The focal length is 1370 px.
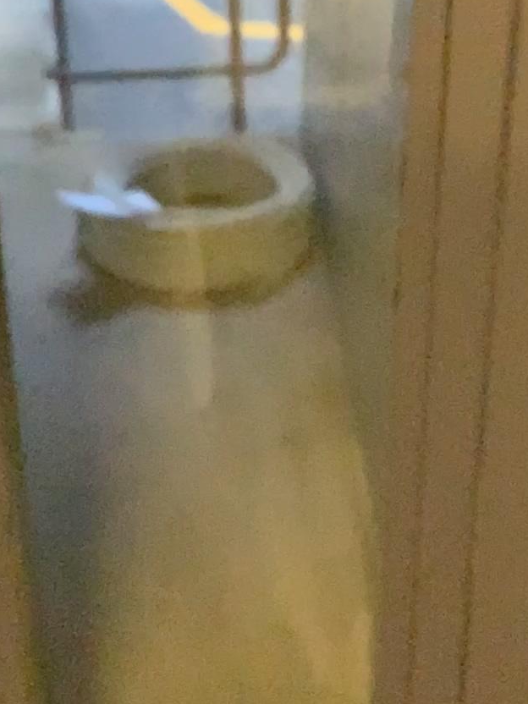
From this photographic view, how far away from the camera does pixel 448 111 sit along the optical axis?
786 mm

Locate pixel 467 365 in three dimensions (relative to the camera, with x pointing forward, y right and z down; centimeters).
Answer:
(89, 13, 1)

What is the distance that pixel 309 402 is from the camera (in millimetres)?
2463

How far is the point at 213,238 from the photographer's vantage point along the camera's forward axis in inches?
90.0

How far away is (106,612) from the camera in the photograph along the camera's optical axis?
2052 mm

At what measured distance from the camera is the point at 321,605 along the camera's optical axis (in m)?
2.06

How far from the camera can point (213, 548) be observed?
216 cm

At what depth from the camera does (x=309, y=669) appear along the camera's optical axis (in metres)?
1.96

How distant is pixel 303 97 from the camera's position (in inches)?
101

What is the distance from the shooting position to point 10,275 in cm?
258
